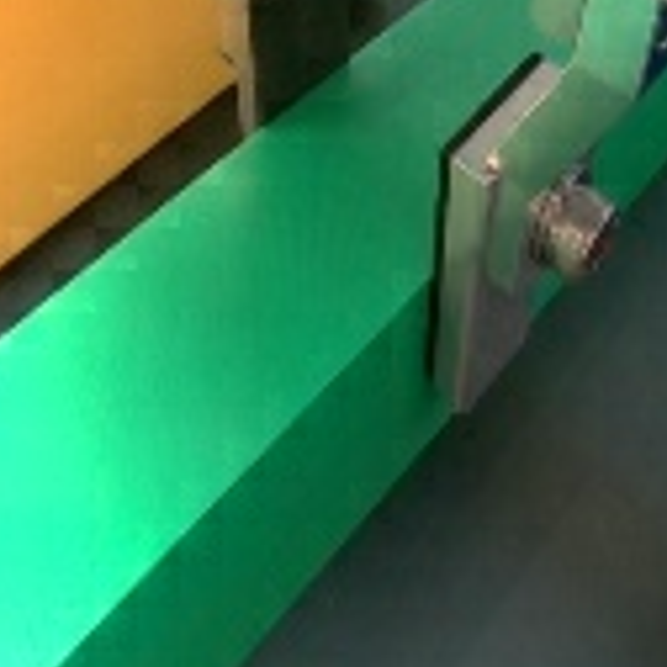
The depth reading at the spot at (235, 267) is 13.7 centimeters.
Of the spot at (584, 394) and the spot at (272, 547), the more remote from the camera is the spot at (584, 394).
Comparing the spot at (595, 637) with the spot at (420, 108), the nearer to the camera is the spot at (595, 637).
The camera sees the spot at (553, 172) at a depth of 12.1 centimeters.
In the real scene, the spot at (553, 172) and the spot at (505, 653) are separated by 5.8 centimeters, point to point.
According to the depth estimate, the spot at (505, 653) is 13.3 centimeters from the camera.
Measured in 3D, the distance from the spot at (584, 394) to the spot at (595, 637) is 4.0 centimeters.
